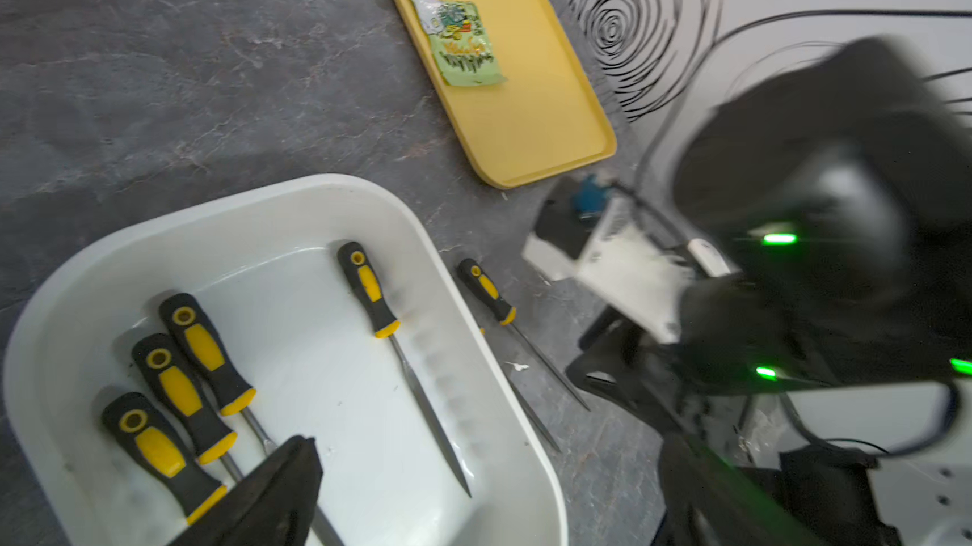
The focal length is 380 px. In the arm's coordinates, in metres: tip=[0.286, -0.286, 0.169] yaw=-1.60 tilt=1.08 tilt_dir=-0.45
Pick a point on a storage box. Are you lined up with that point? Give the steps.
Storage box: pixel (312, 186)
Where the gripper would land, going straight down: (313, 446)
Error right in the picture ~ -0.039 m
Error up in the picture ~ 0.110 m
Picture right, in the arm's axes = (cos(yaw), sin(yaw)) = (cos(-1.60), sin(-1.60)) = (-0.029, -1.000)
Picture up, in the arm's axes = (-sin(yaw), cos(yaw)) = (1.000, -0.029)
Move = error right * picture right + error up * picture up = -0.039 * (-0.029, -1.000) + 0.110 * (1.000, -0.029) = (0.111, 0.036) m
Target = tip + move = (0.286, -0.286) + (0.111, 0.036) = (0.397, -0.250) m
Length of the move = sqrt(0.111**2 + 0.036**2) = 0.117 m
Lined up (within 0.02 m)? 0.117 >= 0.02, so no
